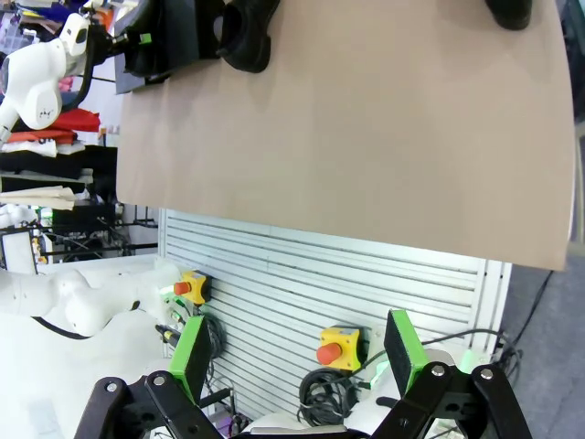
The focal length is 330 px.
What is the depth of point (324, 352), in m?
0.60
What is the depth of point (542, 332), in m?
1.01
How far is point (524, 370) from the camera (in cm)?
104.3
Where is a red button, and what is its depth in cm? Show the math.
Location: (327, 352)
Opposite edges: (317, 359), (340, 347)
Size in pixels = sqrt((340 - 317)^2 + (359 - 347)^2) = 26 px
True size ≈ 4.9 cm
Depth = focal length * true size / size in pixels = 330 * 4.9 / 26 = 62.2 cm
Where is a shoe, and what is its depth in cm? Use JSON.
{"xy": [244, 41], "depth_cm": 52.8}
